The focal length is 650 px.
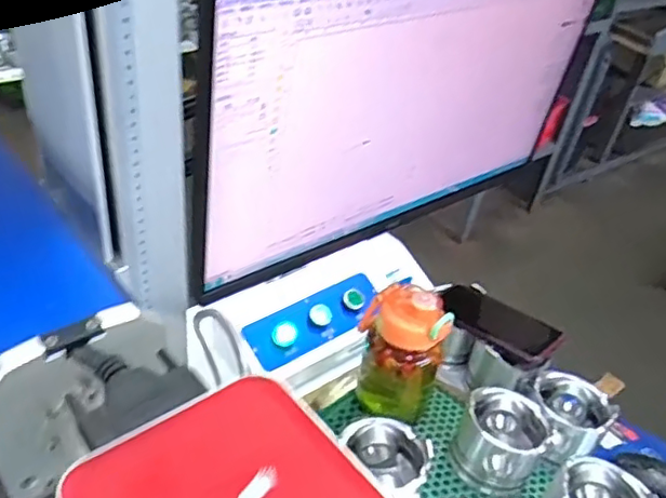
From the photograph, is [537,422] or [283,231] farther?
[537,422]

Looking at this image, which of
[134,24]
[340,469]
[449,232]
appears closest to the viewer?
[340,469]

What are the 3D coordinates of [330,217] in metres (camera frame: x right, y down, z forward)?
(-0.003, -0.031, 0.640)

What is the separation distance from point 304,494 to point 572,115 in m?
2.45

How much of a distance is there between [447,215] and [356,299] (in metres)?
1.67

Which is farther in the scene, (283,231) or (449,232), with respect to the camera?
(449,232)

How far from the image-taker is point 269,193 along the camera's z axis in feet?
1.79

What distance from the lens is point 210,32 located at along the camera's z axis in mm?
430

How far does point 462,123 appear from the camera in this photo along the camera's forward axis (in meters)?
0.71

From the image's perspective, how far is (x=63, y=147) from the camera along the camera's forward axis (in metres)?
0.45

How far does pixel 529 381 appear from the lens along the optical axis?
2.659 feet

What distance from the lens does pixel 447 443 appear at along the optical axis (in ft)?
2.52

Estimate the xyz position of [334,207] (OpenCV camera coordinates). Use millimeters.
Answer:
(1, -40, 638)

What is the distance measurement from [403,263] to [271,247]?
0.41m

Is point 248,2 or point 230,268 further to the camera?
point 230,268

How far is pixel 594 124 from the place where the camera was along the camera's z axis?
2670mm

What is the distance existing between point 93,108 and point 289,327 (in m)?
0.48

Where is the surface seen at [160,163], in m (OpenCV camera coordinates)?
(-0.126, -0.062, 0.468)

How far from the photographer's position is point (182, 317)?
1.877 feet

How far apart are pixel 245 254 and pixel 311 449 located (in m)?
0.34

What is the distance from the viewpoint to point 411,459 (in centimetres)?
69.0

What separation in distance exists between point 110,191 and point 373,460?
1.348 feet

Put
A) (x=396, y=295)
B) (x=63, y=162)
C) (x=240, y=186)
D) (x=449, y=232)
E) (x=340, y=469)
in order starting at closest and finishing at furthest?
(x=340, y=469) < (x=63, y=162) < (x=240, y=186) < (x=396, y=295) < (x=449, y=232)
